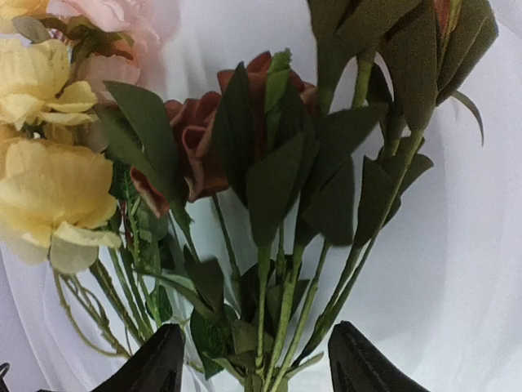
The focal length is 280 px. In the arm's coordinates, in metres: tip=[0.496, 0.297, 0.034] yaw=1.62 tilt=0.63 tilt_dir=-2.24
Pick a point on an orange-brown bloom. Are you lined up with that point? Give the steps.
Orange-brown bloom: pixel (197, 139)
Where the gripper would land if lowered straight down: (277, 320)
Offset right in the image ≈ -0.023 m
Offset up in the image ≈ 0.071 m
Image right, in the arm's axes = (cos(yaw), sin(yaw)) = (cos(1.62), sin(1.62)) = (-0.049, 0.999)
Image up, in the arm's axes = (-sin(yaw), cos(yaw)) = (-0.999, -0.049)
Move = offset right · image right + offset up · image up = -0.023 · (-0.049, 0.999) + 0.071 · (-0.999, -0.049) = (-0.070, -0.026) m
Goal = tip + move = (0.496, 0.297) + (-0.070, -0.026) = (0.426, 0.271) m
Distance to move = √((-0.070)² + (-0.026)²) = 0.075 m
Lined up (within 0.02 m)? 0.075 ≥ 0.02, so no
